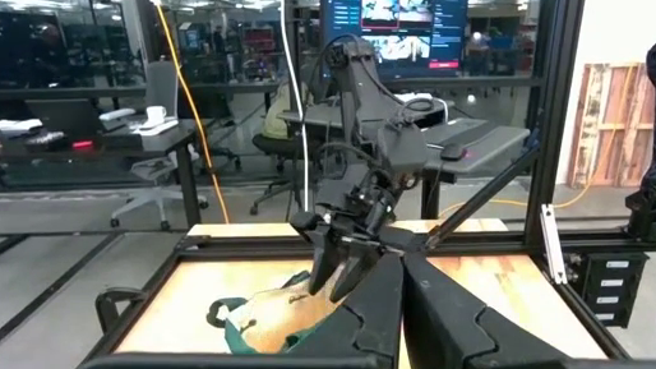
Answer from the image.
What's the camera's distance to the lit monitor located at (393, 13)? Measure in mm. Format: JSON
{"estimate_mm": 1252}
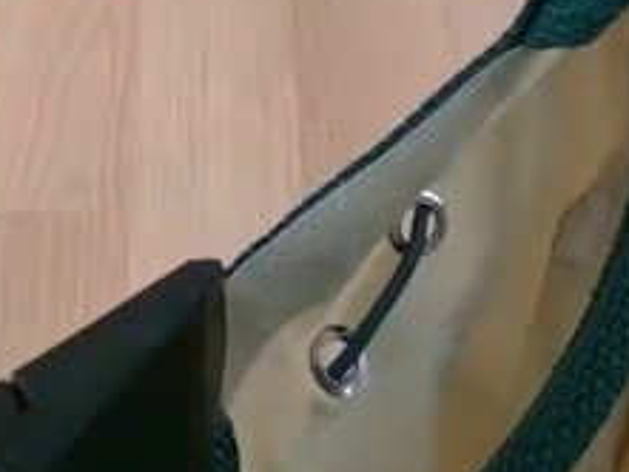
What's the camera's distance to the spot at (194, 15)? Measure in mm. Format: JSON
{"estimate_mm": 285}
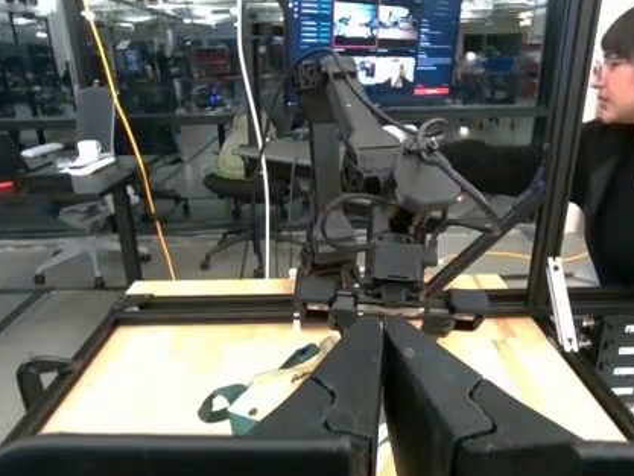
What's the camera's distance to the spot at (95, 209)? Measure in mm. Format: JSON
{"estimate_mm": 3013}
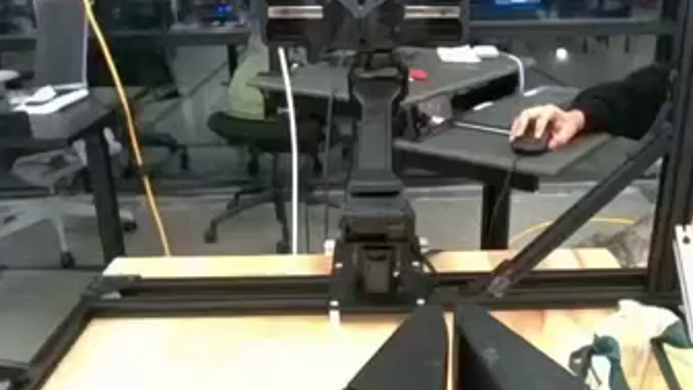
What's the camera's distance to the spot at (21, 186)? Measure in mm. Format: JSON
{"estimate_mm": 3581}
